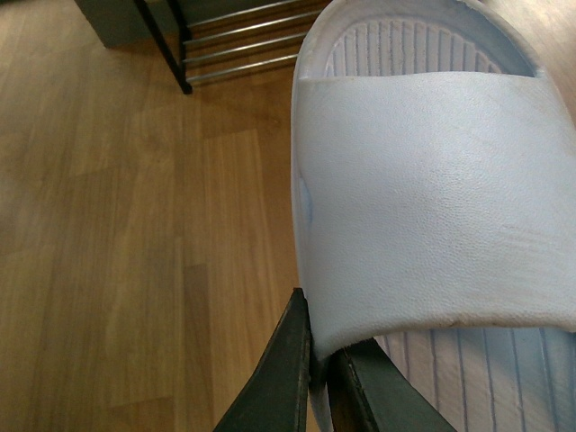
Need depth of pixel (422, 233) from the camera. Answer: 7.3 cm
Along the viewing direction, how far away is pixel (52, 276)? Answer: 58.9 cm
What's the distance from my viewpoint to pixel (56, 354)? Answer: 52.7 cm
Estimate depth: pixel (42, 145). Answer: 73.3 cm
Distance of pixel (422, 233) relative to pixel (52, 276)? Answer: 67.1 cm
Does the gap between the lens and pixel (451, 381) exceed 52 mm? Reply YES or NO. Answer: YES
